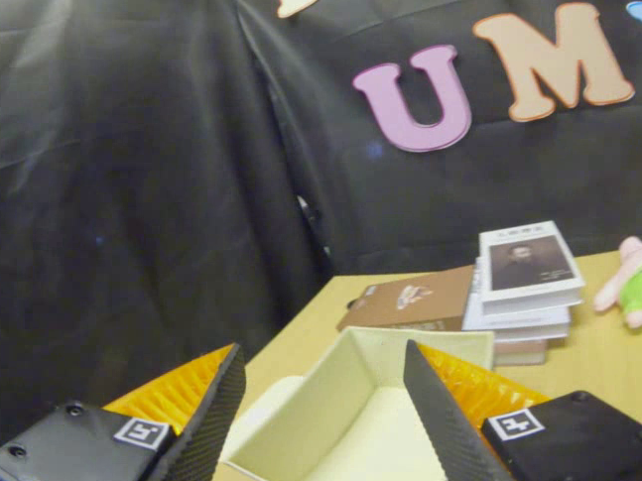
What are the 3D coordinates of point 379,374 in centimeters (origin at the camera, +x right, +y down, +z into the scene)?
(8.4, 22.5, 43.3)

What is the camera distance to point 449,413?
86 mm

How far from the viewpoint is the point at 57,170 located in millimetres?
462

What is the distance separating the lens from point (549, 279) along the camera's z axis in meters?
0.42

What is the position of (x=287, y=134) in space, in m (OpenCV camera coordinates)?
(-0.113, -0.399, 1.015)

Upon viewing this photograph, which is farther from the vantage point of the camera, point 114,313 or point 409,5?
point 409,5

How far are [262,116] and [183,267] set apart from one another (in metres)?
0.56

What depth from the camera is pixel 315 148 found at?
103.0 centimetres

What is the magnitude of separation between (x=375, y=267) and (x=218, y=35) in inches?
42.37

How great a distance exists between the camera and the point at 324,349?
0.66 m

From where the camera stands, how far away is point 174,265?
25.74 inches

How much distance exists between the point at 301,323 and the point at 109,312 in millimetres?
463

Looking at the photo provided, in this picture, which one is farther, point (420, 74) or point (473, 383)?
point (420, 74)

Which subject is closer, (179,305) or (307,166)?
(179,305)

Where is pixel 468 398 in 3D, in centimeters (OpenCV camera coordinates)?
(5.0, 6.3, 9.2)

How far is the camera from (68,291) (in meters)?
0.46

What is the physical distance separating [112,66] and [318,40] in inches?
24.96

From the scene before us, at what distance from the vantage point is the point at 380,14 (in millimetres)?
705

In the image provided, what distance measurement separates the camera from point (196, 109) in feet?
2.41

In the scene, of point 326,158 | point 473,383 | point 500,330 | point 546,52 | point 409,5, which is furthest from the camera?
point 326,158

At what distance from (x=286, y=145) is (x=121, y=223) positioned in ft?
2.06

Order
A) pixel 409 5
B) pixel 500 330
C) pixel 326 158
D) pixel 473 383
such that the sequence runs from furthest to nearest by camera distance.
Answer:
pixel 326 158
pixel 409 5
pixel 500 330
pixel 473 383

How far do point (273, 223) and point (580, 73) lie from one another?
0.99 m
